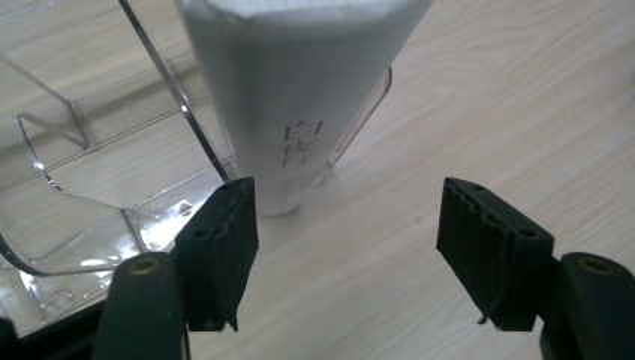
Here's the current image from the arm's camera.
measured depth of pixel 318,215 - 25.9 cm
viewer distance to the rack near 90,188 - 23.9 cm
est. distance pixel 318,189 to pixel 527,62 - 24.4 cm
